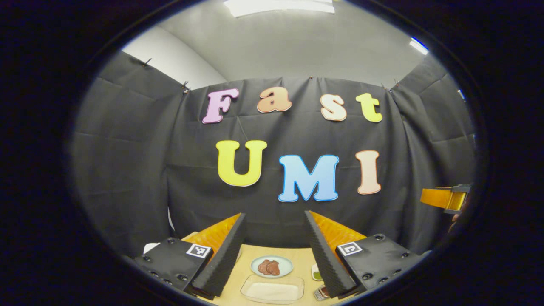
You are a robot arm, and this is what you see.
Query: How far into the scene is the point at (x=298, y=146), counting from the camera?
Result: roughly 85.7 centimetres
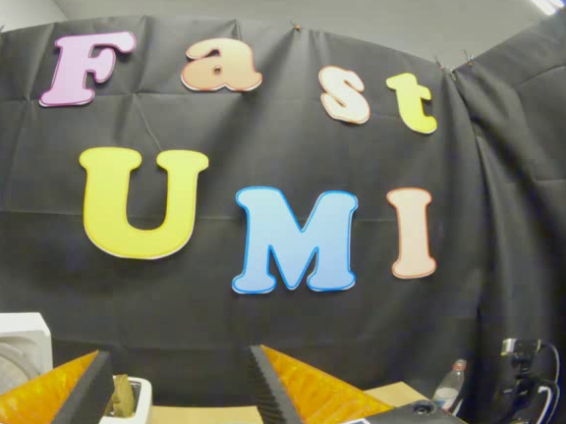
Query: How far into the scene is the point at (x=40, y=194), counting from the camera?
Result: roughly 68.9 centimetres
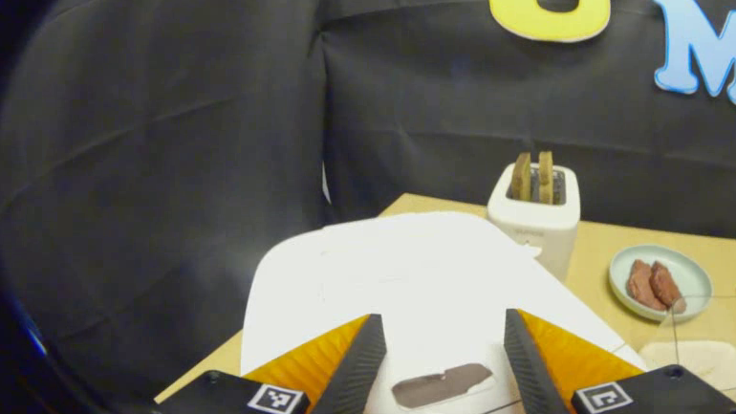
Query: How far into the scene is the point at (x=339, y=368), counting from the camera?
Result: roughly 10.4 centimetres
